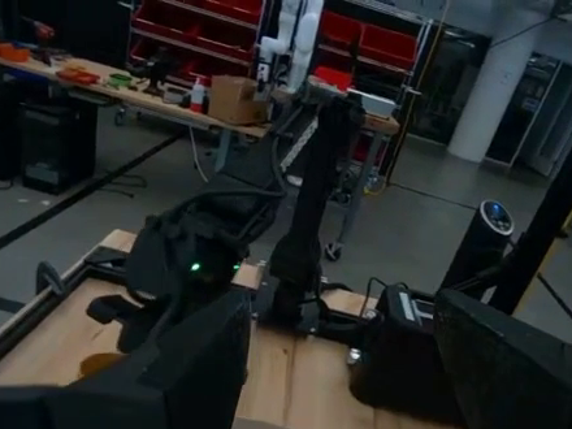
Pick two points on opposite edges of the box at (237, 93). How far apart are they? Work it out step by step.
Physical size ≈ 29.0 cm
Endpoints: (237, 77), (237, 124)
Size in the image = 124 − 77 = 47 px
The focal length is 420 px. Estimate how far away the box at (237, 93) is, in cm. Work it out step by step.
Distance from the camera = focal length × physical size / size in the image = 420 × 29.0 / 47 = 259.1 cm
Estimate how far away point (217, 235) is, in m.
0.41
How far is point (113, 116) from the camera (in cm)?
475.7
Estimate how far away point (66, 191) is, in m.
2.95
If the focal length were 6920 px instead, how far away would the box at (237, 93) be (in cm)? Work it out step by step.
Distance from the camera = focal length × physical size / size in the image = 6920 × 29.0 / 47 = 4269.8 cm
